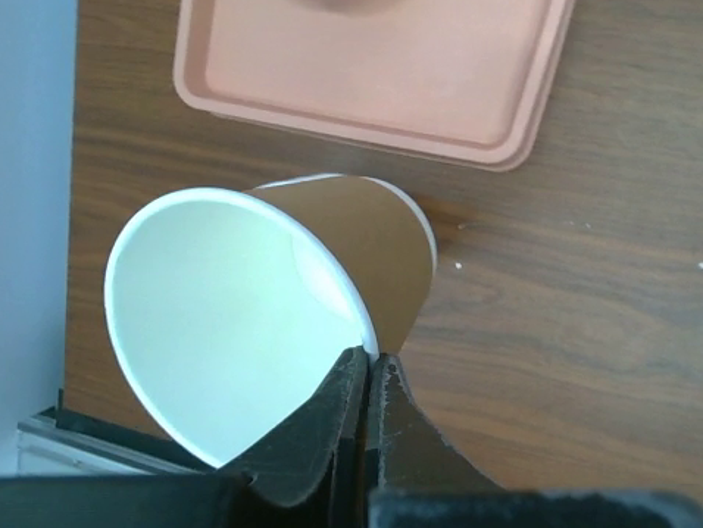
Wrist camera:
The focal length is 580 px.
(1) Tell which is farther away: the surface at (484, 299) or the lidless brown paper cup at (233, 322). Use a full sentence.
Solution: Of the surface at (484, 299) and the lidless brown paper cup at (233, 322), the one sitting further away is the surface at (484, 299).
(2) Does the gap between the lens and the surface at (574, 141) exceed 17 centimeters?
Solution: yes
(3) Q: distance between the lidless brown paper cup at (233, 322) and the surface at (163, 216)? Use a full sentence.
Solution: A straight line from the lidless brown paper cup at (233, 322) to the surface at (163, 216) would be 4.9 centimeters long.
(4) Depth estimate for the surface at (243, 22), please. Use a full sentence.
Solution: The distance between the lens and the surface at (243, 22) is 37.7 centimeters.
(5) Which object lies further away from the lens, the surface at (359, 472) or the surface at (394, 389)? Use a full sentence.
Solution: Seen from the camera, of the surface at (359, 472) and the surface at (394, 389) the further one is the surface at (394, 389).
(6) please estimate depth for the surface at (163, 216)
Tell me briefly.
Solution: The depth at the surface at (163, 216) is 16.1 centimeters.
